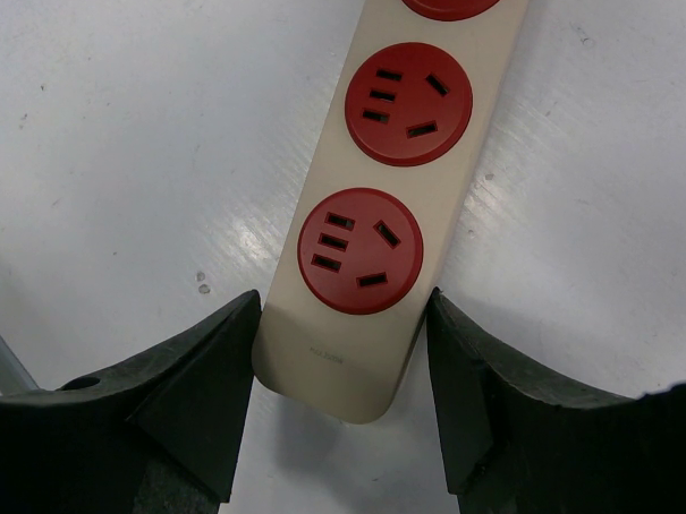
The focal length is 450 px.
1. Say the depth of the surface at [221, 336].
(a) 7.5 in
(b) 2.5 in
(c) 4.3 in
c
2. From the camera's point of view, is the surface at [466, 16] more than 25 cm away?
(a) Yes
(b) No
b
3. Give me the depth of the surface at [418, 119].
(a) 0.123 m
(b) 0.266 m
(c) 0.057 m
a
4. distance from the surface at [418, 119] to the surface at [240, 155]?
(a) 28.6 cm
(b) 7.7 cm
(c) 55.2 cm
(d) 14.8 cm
b
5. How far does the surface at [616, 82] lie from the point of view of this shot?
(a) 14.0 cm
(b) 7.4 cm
a
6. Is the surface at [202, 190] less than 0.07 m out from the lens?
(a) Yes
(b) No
b
